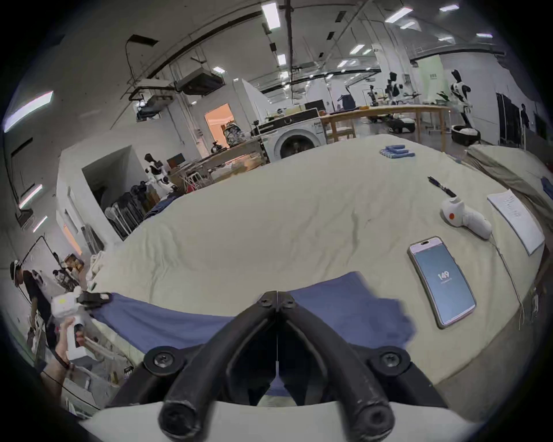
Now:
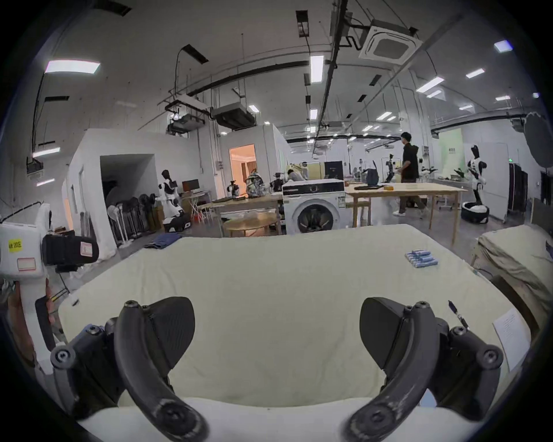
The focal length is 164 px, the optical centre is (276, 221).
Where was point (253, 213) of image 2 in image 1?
[239, 162]
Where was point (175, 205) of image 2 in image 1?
[166, 182]
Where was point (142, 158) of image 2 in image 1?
[122, 153]
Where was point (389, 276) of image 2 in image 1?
[363, 167]
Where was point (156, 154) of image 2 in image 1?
[134, 144]
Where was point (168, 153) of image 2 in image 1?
[145, 138]
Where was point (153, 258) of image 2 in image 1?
[153, 221]
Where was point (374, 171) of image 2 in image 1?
[348, 96]
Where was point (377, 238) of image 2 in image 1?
[353, 146]
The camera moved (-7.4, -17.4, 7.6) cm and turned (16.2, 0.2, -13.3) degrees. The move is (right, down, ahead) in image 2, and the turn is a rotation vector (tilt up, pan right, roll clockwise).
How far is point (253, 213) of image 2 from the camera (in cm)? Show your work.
Same point in image 1: (239, 162)
Lens distortion: small
Without the rotation = (239, 162) rotated by (-16.2, -0.2, 13.3) degrees = (249, 204)
Shift in y = 204 - 213 = -9 px, too small to triangulate
Depth by eye: about 240.8 cm
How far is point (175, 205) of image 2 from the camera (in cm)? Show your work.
Same point in image 1: (166, 182)
Lens distortion: too large to triangulate
Depth by eye: about 365.9 cm
